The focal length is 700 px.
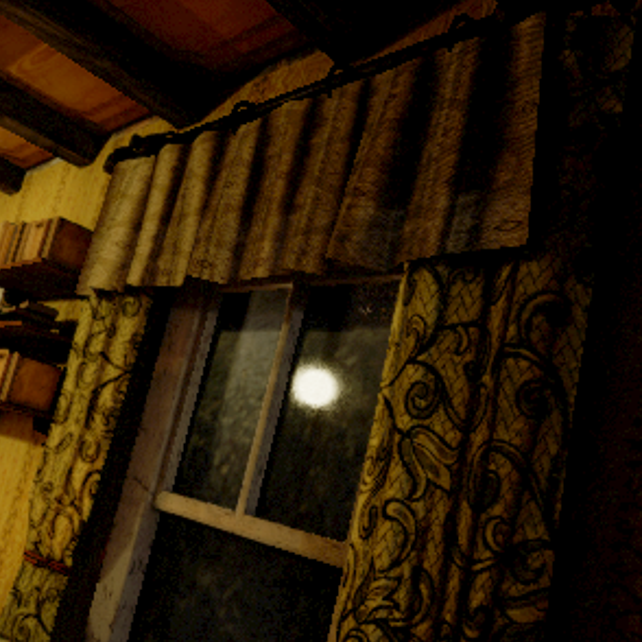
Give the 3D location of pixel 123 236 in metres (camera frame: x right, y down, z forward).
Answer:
(-0.65, -0.26, 2.32)

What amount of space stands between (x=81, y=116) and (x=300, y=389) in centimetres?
191

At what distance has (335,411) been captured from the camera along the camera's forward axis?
179 cm

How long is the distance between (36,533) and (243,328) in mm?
997

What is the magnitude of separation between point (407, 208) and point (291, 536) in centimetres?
83

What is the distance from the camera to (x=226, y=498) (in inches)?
77.2

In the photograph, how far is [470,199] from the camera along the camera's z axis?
1361mm

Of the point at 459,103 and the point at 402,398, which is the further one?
the point at 459,103

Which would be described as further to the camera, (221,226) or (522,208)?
(221,226)

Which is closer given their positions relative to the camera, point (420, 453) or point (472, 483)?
point (472, 483)

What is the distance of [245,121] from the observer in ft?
6.94

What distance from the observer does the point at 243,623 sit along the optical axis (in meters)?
1.74

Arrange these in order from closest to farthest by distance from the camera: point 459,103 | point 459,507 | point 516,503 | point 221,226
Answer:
point 516,503
point 459,507
point 459,103
point 221,226

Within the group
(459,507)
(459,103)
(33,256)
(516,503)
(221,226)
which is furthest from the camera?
(33,256)

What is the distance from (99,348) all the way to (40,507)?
57 cm

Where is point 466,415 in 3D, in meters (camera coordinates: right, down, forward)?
(0.26, 0.18, 1.28)

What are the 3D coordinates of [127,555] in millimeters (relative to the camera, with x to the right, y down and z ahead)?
(-606, 739, 2082)

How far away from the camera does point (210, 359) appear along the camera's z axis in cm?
224

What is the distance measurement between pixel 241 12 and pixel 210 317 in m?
0.92

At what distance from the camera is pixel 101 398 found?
219cm

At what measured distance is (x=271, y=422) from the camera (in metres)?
1.91

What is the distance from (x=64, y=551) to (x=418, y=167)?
1555 millimetres

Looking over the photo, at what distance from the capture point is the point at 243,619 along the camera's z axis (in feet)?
5.74
